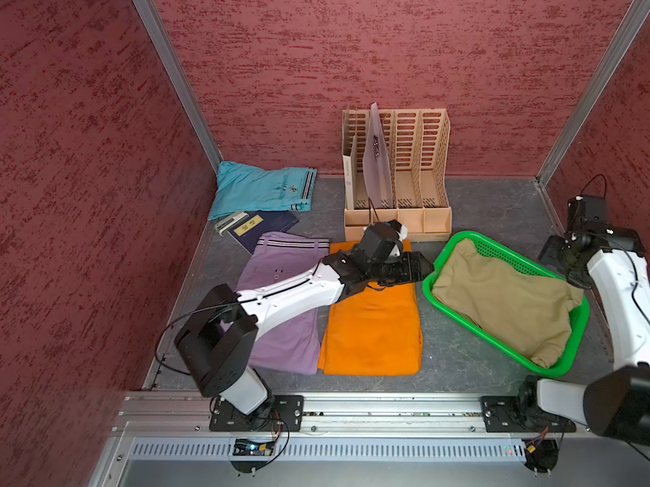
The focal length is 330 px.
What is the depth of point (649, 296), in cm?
46.5
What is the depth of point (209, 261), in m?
1.011
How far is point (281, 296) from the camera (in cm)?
50.5
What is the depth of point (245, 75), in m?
0.965
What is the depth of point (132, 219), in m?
0.791
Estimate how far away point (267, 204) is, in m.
1.106
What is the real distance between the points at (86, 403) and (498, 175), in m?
1.315
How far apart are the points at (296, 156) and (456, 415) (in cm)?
91.8
